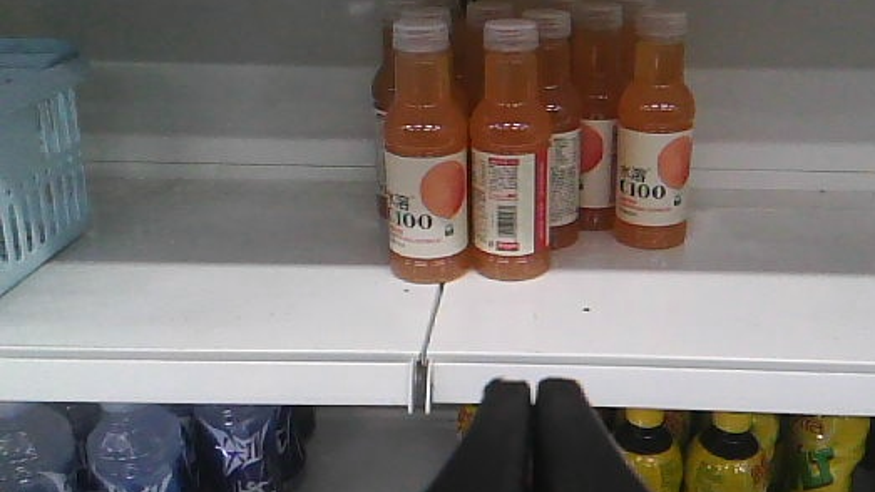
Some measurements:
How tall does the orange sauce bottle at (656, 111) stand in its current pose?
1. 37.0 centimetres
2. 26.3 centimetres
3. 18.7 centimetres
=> 3
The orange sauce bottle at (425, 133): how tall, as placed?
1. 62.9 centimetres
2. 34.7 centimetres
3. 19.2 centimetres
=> 3
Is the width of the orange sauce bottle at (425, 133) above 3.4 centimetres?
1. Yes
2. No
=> 1
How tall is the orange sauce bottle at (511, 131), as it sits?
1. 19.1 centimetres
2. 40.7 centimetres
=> 1
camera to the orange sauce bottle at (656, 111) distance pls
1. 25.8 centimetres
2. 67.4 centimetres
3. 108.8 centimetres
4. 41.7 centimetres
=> 2
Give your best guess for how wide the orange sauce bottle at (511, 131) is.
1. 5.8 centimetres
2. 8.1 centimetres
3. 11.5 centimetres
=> 1
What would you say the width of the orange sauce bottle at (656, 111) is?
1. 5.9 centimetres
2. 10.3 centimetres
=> 1
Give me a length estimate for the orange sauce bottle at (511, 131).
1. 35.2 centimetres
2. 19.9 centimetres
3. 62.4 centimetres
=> 2
